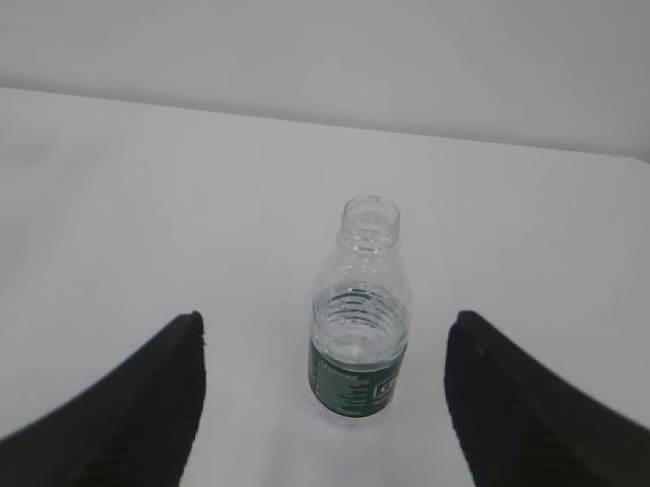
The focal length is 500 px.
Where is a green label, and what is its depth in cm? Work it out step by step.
Pixel: (350, 393)
Edges: (309, 376), (394, 385)
Apparent size = sqrt((394 - 309)^2 + (385 - 376)^2) = 85 px
Actual size ≈ 5.6 cm
Depth = focal length * actual size / apparent size = 500 * 5.6 / 85 = 32.9 cm
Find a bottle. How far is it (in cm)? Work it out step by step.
Pixel: (362, 289)
Edges: (312, 307), (407, 311)
Apparent size = sqrt((407 - 312)^2 + (311 - 307)^2) = 95 px
Actual size ≈ 5.6 cm
Depth = focal length * actual size / apparent size = 500 * 5.6 / 95 = 29.5 cm
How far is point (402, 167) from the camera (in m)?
0.583
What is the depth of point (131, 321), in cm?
41.3
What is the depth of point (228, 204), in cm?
52.4
